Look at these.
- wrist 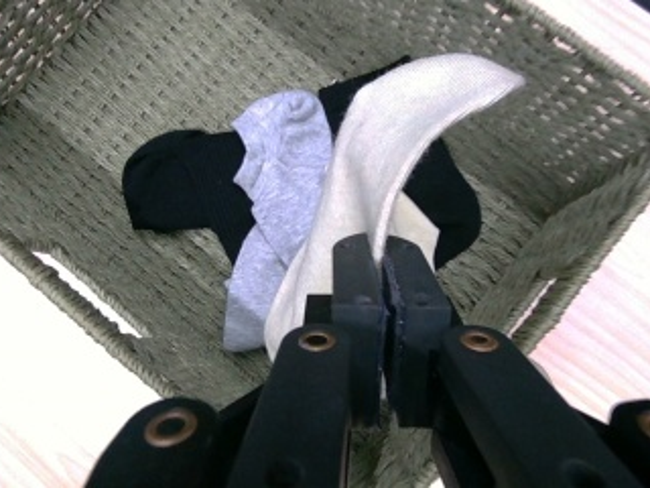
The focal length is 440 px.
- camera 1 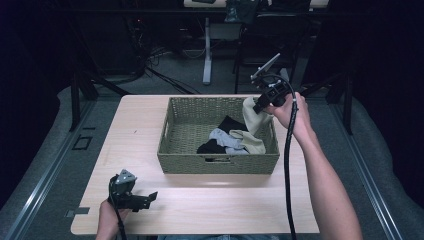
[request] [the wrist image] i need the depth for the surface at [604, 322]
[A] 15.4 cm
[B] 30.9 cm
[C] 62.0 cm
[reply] [B] 30.9 cm
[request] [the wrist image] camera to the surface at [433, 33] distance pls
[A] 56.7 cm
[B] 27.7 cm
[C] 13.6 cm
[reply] [B] 27.7 cm
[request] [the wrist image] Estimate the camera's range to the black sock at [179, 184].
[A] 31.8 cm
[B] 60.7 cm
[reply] [A] 31.8 cm
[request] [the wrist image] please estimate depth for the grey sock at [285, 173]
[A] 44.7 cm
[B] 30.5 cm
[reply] [B] 30.5 cm
